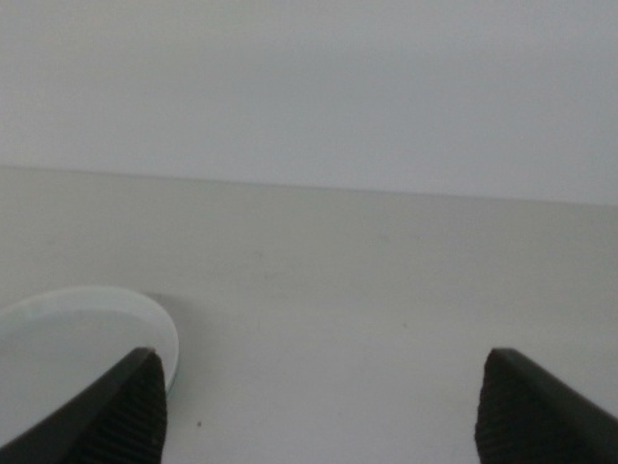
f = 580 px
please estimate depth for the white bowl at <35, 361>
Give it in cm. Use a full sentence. The white bowl at <35, 361> appears at a camera distance of 46.5 cm.
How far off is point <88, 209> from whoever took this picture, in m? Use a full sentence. The distance from the camera to point <88, 209> is 0.650 m.
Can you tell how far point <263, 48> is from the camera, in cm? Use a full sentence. From the viewpoint of this photo, point <263, 48> is 60.4 cm away.
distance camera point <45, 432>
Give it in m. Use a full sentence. The depth of point <45, 432> is 0.082 m.
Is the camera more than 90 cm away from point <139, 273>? no
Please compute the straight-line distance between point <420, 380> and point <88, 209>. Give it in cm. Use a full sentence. The actual distance between point <420, 380> and point <88, 209> is close to 41.2 cm.
